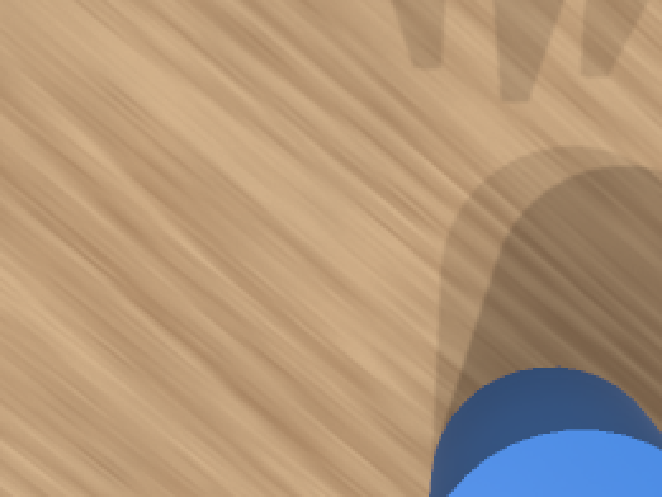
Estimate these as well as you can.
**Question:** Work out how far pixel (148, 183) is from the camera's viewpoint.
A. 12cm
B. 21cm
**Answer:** B

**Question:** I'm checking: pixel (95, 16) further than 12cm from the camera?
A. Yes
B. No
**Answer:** A

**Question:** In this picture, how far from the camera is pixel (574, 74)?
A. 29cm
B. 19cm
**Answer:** B

